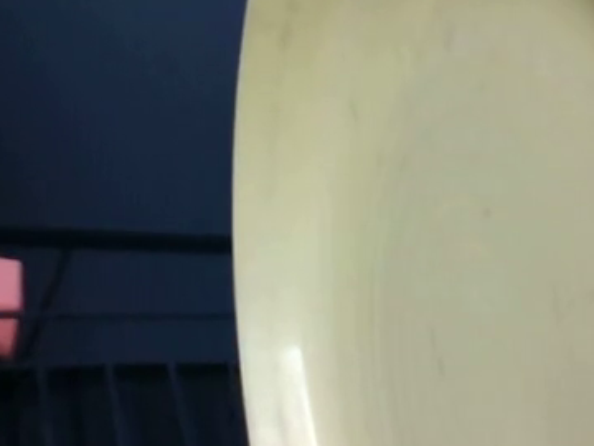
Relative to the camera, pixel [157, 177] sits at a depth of 532 millimeters.
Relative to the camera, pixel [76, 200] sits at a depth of 504 millimeters.
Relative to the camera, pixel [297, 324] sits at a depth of 261 millimeters.
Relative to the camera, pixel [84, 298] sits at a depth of 472 millimeters.
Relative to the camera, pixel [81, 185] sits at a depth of 511 millimeters.
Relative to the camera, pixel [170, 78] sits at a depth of 582 millimeters.
